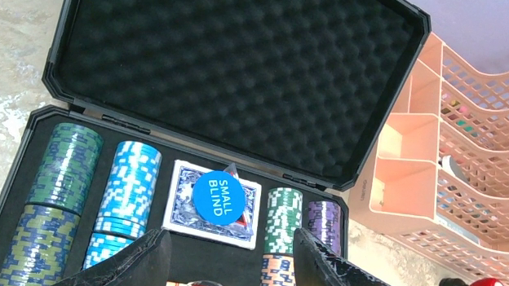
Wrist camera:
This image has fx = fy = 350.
The round blue button is positioned to the gripper's left.
The forward offset of the blue-backed card deck located at (182, 221) from the gripper's fingertips along the tool axis is 0.096 metres.
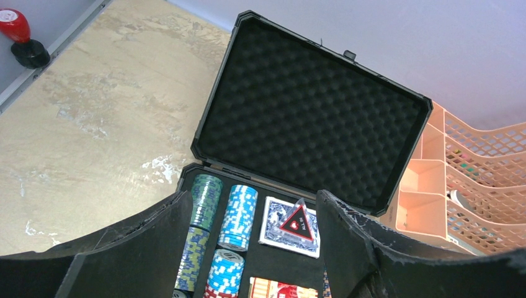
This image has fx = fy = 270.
The red-topped knob located at (17, 23) is positioned to the gripper's left.
The forward offset of the red-topped knob located at (17, 23) from the gripper's fingertips along the tool axis is 0.287 metres.
